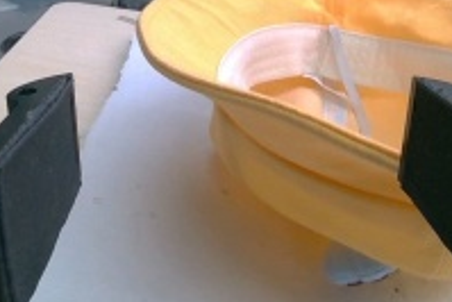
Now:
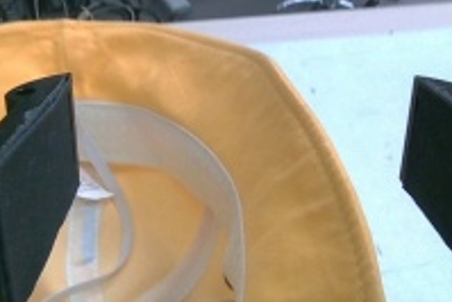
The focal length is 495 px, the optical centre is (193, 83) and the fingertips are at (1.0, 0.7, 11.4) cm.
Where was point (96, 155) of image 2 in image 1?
[347, 75]
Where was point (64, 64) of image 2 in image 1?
[331, 0]
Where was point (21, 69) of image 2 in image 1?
out of view
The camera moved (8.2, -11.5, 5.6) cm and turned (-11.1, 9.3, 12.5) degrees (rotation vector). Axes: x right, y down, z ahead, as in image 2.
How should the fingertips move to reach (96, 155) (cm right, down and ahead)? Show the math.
Match in image 1: (347, 75)
Lens distortion: small
Without the rotation = (347, 75) rotated by (11.1, -9.3, -12.5) degrees = (250, -44)
Shift in y = -44 - 155 = -199 px
Pixels from centre = -44 - 83 = -127 px
Depth = (focal length * move down - pixels from centre * move ahead) / shift = (495 * (-11.5) - (-127) * 5.6) / (-199) = (-5692.5 - (-711.2)) / (-199) = -4981.3 / (-199) = 25.0 cm
Right of the camera = (x - centre x) * depth / focal length = (96 - 193) * 25.0 / 495 = -4.9 cm
Down from the camera = (y - centre y) * depth / focal length = (155 - 83) * 25.0 / 495 = 3.6 cm
Offset = (right, down, depth) - fingertips = (-4.9, 3.6, 25.0) - (1.0, 0.7, 11.4) = (-5.9, 2.9, 13.6) cm
Would closing now pinch that exact spot? no
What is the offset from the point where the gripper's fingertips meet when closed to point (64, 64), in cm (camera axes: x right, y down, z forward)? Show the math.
Match in image 1: (331, 0)
Lens distortion: small
Without the rotation = (331, 0) rotated by (11.1, -9.3, -12.5) degrees = (221, -119)
Shift in y = -119 - 64 = -183 px
Pixels from centre = -119 - 83 = -202 px
Depth = (focal length * move down - pixels from centre * move ahead) / shift = (495 * (-11.5) - (-202) * 5.6) / (-183) = (-5692.5 - (-1131.2)) / (-183) = -4561.3 / (-183) = 24.9 cm
Right of the camera = (x - centre x) * depth / focal length = (64 - 193) * 24.9 / 495 = -6.5 cm
Down from the camera = (y - centre y) * depth / focal length = (64 - 83) * 24.9 / 495 = -1.0 cm
Offset = (right, down, depth) - fingertips = (-6.5, -1.0, 24.9) - (1.0, 0.7, 11.4) = (-7.5, -1.7, 13.5) cm
Would closing now pinch that exact spot? no
